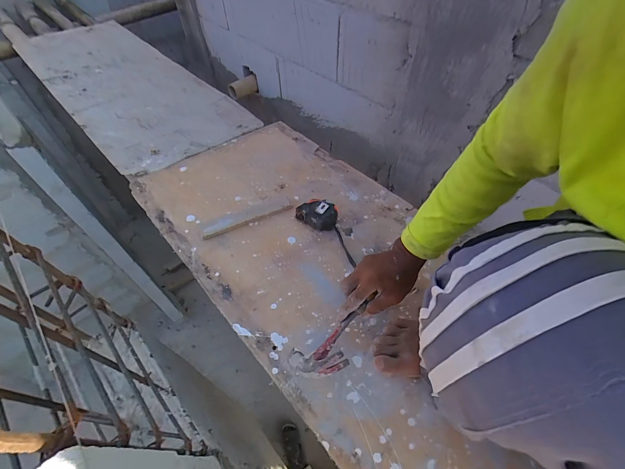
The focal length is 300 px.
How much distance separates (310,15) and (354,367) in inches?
36.42

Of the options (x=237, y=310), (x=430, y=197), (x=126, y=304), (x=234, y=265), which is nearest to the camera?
(x=430, y=197)

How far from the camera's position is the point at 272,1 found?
36.66 inches

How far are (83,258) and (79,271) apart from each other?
4.41 inches

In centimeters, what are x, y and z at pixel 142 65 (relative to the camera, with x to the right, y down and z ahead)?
(-73.6, -73.4, 130.6)

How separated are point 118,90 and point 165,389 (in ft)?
3.572

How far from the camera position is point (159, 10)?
6.544 feet

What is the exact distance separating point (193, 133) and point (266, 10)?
45.5 cm

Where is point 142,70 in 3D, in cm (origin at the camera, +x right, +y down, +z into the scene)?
(-72.3, -69.9, 127.8)

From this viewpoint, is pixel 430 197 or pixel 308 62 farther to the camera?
pixel 308 62

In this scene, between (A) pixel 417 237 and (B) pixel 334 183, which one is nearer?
(A) pixel 417 237

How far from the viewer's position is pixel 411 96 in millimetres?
739

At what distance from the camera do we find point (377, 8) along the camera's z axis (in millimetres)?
687

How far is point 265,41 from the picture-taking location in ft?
3.559

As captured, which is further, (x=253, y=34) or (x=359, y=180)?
(x=253, y=34)

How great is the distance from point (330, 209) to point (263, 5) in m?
0.743

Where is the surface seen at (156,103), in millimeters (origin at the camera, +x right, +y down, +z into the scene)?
(-549, -461, 1061)

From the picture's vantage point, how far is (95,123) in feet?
3.187

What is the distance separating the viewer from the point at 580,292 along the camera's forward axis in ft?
0.430

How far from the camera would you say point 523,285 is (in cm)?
14.5

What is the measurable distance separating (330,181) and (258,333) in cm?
43.3

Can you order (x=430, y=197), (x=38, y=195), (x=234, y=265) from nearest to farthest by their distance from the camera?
(x=430, y=197) < (x=234, y=265) < (x=38, y=195)

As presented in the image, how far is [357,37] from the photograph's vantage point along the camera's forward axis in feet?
2.508
